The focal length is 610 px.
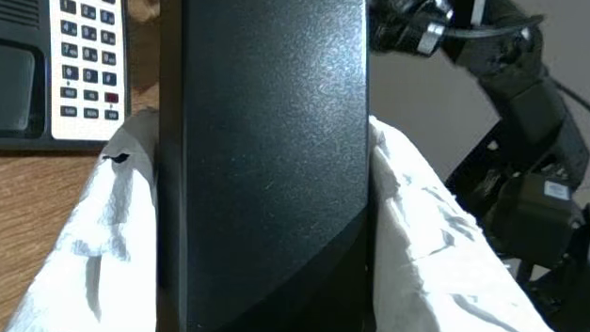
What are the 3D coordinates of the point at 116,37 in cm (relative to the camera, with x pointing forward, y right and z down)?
(44.1, -13.5, -9.7)

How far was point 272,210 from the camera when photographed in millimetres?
93

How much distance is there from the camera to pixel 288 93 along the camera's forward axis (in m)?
0.095

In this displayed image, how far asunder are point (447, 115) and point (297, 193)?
89.3 cm

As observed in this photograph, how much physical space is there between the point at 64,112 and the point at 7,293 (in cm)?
12.5

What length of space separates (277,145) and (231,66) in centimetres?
1.4

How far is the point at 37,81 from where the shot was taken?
14.59 inches

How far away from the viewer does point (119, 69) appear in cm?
44.3

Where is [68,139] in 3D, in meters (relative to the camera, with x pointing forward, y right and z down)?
(0.395, -0.155, -0.017)

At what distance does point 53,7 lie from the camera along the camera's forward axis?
38.2 centimetres

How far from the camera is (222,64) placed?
0.092 m

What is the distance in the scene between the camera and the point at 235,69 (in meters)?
0.093

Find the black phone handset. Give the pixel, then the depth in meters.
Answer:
(265, 99), 0.094 meters

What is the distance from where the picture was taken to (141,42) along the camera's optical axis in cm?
54.1
